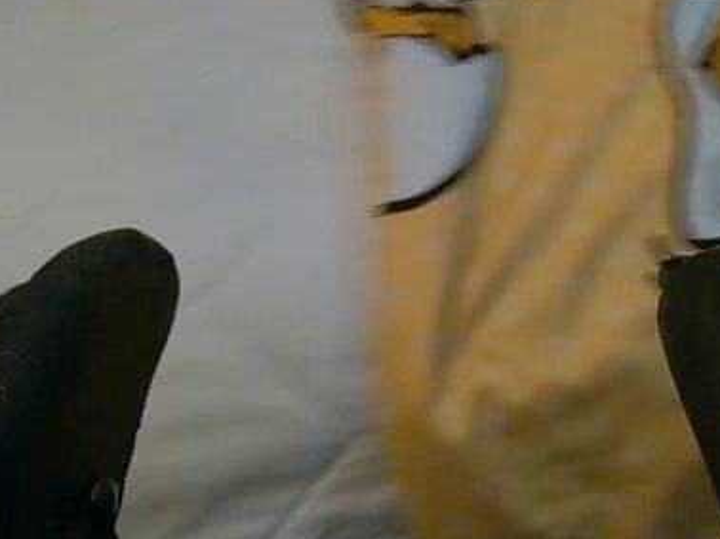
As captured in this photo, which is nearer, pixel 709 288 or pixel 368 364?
pixel 709 288

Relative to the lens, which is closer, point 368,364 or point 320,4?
point 368,364

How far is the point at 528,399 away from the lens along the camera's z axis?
1.141 ft

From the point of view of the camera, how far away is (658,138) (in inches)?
15.35

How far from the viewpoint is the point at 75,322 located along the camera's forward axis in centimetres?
7.4

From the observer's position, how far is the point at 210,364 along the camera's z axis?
1.206 feet

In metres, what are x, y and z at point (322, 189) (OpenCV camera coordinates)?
(-0.020, -0.042, 0.413)

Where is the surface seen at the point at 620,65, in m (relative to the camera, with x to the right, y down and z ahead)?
(0.143, -0.112, 0.422)

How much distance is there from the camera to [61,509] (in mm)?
70

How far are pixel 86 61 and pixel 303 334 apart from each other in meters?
0.277

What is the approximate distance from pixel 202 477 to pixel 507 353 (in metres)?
0.148

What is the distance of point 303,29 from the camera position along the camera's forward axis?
0.520 metres

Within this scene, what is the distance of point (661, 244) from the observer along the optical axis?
14.42 inches

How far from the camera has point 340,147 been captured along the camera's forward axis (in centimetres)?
43.3

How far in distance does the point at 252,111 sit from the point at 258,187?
0.068m

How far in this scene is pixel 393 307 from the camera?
13.85 inches

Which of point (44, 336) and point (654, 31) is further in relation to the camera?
point (654, 31)

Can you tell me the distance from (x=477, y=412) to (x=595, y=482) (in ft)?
0.234

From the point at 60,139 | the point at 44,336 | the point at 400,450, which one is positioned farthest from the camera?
the point at 60,139

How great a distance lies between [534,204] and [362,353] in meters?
0.109

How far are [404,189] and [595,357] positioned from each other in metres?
0.119

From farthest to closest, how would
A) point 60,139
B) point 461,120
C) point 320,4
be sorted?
1. point 320,4
2. point 60,139
3. point 461,120

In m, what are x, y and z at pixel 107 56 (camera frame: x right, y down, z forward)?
(-0.172, -0.146, 0.524)
